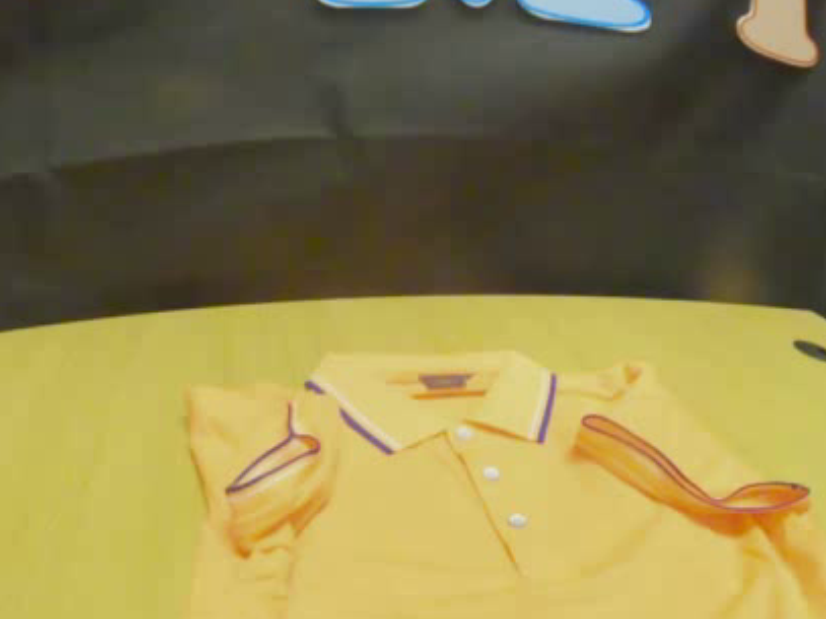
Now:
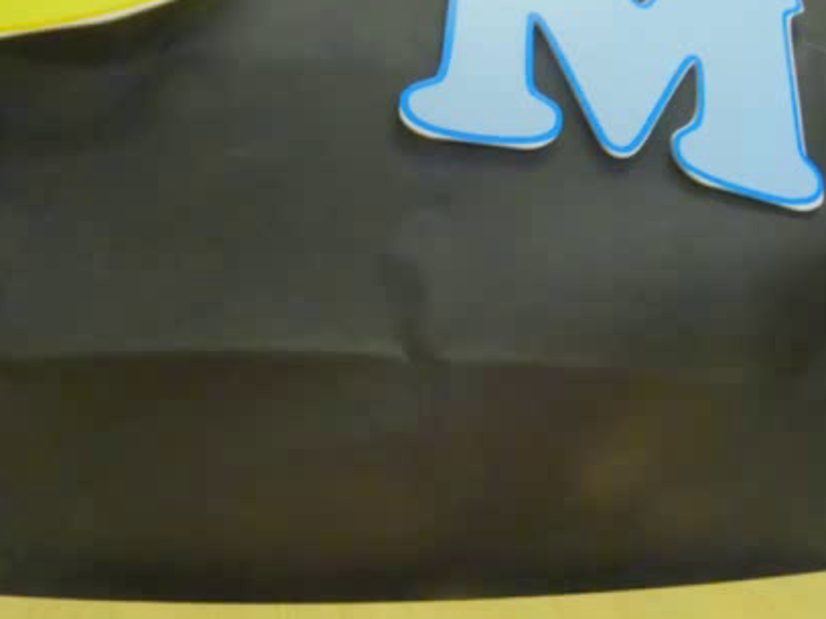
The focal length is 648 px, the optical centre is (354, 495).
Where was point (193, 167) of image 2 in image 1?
[179, 40]
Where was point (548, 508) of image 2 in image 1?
[453, 241]
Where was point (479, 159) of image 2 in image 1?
[376, 18]
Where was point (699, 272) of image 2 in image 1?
[549, 75]
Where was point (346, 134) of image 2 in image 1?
[280, 12]
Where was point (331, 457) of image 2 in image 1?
[291, 212]
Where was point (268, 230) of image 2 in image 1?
[234, 73]
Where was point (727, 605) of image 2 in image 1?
[600, 307]
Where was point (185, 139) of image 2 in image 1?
[171, 23]
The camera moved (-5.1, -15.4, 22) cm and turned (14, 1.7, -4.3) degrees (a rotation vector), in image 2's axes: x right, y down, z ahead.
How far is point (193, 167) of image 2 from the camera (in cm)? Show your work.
Match in image 1: (179, 40)
Lens distortion: too large to triangulate
Estimated depth: about 39.5 cm
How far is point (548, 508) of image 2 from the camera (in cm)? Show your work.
Match in image 1: (453, 241)
Lens distortion: too large to triangulate
Estimated depth: about 50.7 cm
